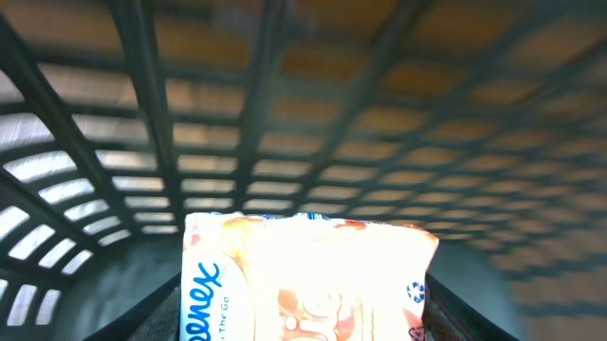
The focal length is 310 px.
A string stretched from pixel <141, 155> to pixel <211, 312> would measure 9.2 cm.
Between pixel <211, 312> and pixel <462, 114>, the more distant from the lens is pixel <462, 114>.
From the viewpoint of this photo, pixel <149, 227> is 20.8 cm away.
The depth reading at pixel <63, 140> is 12.3 cm.
